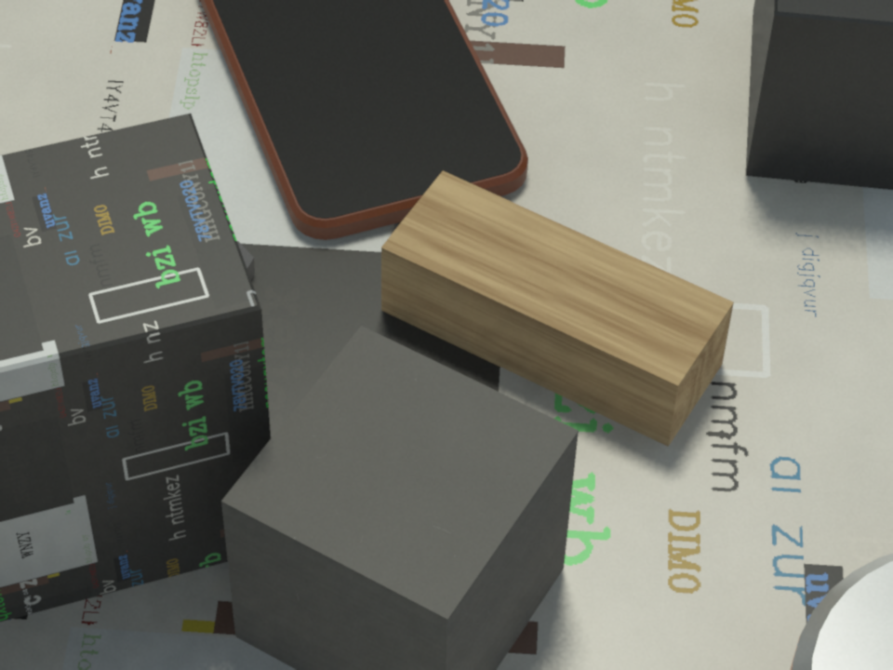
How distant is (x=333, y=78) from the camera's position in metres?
0.663

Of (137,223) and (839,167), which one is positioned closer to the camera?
(137,223)

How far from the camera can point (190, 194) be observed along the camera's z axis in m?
0.516

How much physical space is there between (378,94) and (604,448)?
132mm

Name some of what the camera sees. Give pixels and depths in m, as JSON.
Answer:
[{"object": "block", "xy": [555, 306], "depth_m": 0.589}]

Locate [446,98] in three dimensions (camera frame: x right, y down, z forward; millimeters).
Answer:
(0, -68, 659)

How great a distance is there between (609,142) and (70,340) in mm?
219

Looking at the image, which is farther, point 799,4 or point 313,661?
point 799,4

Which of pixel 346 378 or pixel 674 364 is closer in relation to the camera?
pixel 346 378

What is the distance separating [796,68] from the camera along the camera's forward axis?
24.29 inches

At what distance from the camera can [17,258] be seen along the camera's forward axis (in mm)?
504

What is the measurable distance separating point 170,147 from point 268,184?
0.123 metres

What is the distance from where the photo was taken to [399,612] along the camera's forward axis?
503mm

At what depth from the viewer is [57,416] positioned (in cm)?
50.3

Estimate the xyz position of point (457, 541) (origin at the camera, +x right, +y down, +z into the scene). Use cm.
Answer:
(0.2, 4.5, 50.5)

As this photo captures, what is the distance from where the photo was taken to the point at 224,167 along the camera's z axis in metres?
0.651

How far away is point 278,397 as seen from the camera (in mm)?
602

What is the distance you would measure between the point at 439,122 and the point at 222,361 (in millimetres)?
167
